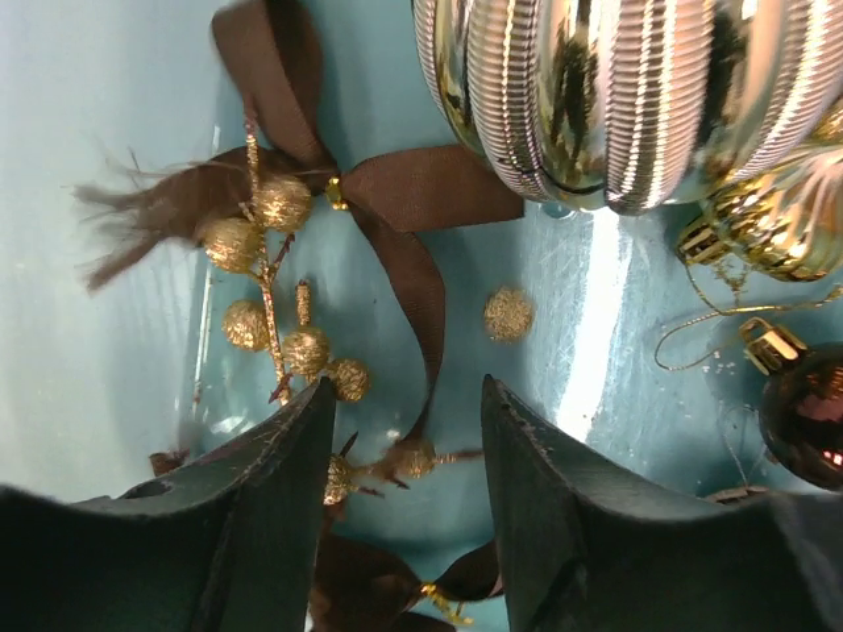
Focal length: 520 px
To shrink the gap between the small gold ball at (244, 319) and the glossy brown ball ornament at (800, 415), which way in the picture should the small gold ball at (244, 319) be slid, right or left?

right

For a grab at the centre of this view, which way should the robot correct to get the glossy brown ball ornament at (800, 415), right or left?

right

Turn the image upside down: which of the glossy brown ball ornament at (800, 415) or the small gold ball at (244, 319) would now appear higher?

the glossy brown ball ornament

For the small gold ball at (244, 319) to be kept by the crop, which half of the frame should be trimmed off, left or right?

right

